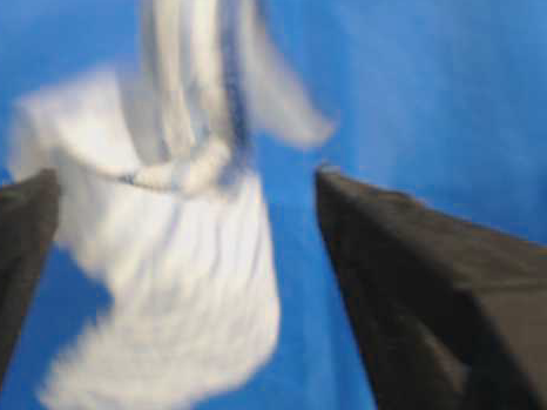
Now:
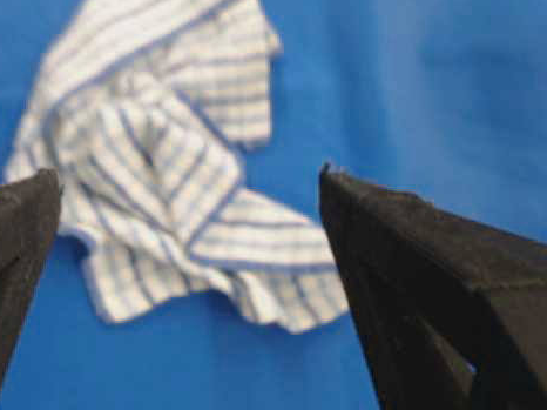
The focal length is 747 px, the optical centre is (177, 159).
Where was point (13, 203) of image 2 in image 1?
on the gripper
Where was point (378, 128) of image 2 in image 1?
hidden
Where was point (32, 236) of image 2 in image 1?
on the gripper
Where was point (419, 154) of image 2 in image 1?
hidden
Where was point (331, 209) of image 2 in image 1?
on the gripper
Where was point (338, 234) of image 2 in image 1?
on the gripper
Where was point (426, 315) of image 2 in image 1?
on the gripper
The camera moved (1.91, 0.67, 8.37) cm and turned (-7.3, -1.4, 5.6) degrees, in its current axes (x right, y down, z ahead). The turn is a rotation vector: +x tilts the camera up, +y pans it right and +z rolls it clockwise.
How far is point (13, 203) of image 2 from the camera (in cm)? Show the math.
Same point in image 1: it moves with the camera, so can't triangulate
Depth ≈ 13.6 cm
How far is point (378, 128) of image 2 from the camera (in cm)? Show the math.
Same point in image 1: hidden, so can't triangulate
Depth ≈ 48.5 cm
